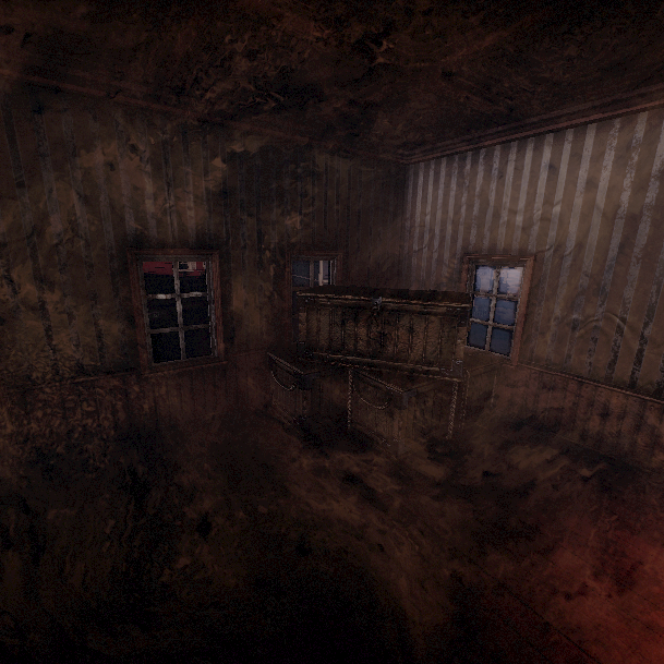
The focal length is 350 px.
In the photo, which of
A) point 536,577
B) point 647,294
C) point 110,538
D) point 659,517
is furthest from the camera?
point 647,294

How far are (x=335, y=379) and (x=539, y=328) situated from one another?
2.80 meters

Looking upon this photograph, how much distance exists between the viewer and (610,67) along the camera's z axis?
314cm

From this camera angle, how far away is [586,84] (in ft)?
11.4

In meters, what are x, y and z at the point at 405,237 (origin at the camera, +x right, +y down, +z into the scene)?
(1.33, -1.72, 6.37)

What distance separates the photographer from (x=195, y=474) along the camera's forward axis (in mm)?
3648

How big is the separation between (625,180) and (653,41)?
1.35 metres

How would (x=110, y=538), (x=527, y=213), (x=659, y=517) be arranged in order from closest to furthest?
(x=110, y=538), (x=659, y=517), (x=527, y=213)

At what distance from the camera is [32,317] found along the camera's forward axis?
3639mm

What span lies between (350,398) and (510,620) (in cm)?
262

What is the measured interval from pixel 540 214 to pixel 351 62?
2960 mm

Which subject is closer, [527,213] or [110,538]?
[110,538]

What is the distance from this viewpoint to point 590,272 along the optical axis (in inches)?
162

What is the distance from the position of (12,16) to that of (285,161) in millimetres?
2826

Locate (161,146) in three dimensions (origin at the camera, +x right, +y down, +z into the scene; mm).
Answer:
(-1931, -2102, 4004)

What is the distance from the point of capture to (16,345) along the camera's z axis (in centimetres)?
361

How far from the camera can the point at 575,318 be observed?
430cm

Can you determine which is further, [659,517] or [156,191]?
[156,191]

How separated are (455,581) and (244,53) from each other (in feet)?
15.0

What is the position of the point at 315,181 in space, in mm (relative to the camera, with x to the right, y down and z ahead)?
(-241, -2223, 5205)

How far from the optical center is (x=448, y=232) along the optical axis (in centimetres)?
562

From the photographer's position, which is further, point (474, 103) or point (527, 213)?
point (527, 213)

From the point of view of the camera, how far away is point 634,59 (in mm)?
3010
